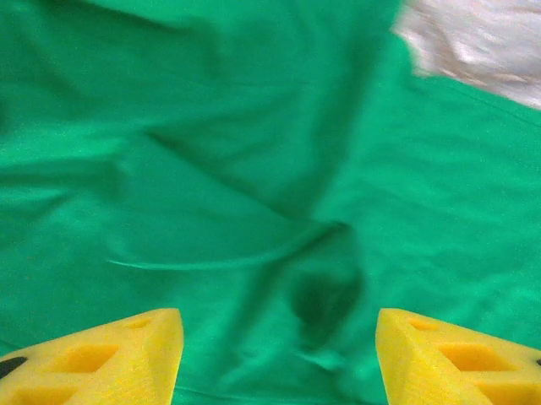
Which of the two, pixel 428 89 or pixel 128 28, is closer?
pixel 128 28

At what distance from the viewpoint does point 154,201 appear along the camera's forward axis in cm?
15.9

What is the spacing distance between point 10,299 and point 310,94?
0.565 feet

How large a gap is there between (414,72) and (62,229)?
207mm

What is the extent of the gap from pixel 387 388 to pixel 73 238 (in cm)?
14.1

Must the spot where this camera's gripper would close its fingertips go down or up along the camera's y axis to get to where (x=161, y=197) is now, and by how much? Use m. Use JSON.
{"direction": "up", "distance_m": 0.038}

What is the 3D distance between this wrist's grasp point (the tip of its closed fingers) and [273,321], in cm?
8.8

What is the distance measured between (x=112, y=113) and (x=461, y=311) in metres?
0.229

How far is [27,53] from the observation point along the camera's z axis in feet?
0.459

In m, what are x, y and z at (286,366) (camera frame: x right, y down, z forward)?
(0.007, 0.089, 0.178)

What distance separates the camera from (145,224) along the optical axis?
15.9 centimetres

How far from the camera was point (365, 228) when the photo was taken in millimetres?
190

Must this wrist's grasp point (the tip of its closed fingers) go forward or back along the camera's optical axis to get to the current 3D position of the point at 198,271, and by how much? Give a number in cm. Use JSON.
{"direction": "forward", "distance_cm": 7.3}

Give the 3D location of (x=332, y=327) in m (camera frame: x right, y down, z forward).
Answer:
(0.032, 0.070, 0.185)

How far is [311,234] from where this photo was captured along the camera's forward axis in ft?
0.595

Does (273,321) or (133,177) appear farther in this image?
(273,321)

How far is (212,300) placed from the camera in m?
0.168

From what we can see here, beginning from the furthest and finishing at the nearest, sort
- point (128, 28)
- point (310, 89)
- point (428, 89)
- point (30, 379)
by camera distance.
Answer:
1. point (428, 89)
2. point (310, 89)
3. point (128, 28)
4. point (30, 379)

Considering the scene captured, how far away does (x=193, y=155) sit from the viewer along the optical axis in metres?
0.164

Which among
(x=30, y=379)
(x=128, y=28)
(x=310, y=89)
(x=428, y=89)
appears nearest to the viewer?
(x=30, y=379)

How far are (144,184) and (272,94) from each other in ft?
0.254

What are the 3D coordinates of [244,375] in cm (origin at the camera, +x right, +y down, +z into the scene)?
(-1.6, 9.1, 17.3)

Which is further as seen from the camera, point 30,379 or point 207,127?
point 207,127

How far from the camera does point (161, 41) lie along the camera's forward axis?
152mm

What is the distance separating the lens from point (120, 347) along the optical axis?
69 mm

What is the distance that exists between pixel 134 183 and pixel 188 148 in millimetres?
30

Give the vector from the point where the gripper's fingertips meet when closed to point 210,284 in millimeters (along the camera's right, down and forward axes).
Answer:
(-34, 6, 75)
